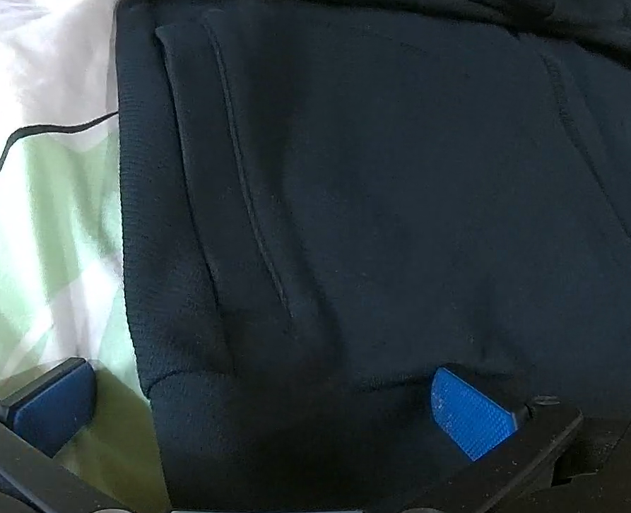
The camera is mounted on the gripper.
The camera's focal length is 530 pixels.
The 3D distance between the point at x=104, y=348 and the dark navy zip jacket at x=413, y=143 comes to 5.2 inches.
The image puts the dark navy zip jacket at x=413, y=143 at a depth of 7.7 inches.
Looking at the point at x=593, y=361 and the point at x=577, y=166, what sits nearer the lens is the point at x=593, y=361.
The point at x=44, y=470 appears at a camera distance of 2.7 inches.
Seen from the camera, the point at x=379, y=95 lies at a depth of 8.1 inches.
